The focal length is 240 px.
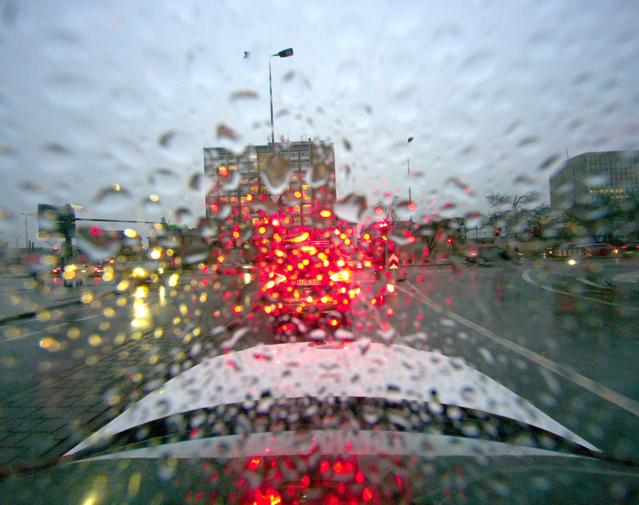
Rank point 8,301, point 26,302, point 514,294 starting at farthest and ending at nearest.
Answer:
point 8,301 → point 26,302 → point 514,294

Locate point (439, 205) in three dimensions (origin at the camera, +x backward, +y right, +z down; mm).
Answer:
(-11614, 5609, -2199)

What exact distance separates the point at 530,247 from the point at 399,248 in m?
60.1

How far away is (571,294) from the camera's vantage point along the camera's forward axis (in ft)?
25.1

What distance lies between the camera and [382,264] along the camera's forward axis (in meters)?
12.5

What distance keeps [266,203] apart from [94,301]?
27.7 ft

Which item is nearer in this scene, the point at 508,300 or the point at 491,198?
the point at 508,300

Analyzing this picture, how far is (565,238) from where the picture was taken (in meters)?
53.2

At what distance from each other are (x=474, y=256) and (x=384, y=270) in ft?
40.6

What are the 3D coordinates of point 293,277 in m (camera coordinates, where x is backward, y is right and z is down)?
(-4.84, -0.61, 0.52)

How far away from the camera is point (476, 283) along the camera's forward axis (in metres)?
10.4

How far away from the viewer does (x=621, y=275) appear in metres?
10.3

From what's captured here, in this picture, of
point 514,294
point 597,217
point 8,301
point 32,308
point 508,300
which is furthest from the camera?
point 597,217

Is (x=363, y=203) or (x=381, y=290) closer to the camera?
(x=381, y=290)

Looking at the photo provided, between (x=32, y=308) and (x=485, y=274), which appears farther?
(x=485, y=274)

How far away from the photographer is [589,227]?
5479cm

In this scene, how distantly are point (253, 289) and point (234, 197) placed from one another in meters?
5.35

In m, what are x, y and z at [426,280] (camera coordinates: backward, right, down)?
(-11.92, 5.10, 1.48)

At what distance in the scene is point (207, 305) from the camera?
6.57 meters

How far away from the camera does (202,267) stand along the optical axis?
99.7 ft

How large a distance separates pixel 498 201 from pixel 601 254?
939 inches

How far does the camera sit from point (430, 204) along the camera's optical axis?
11.7 meters

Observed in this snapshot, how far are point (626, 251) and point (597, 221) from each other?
1464 inches
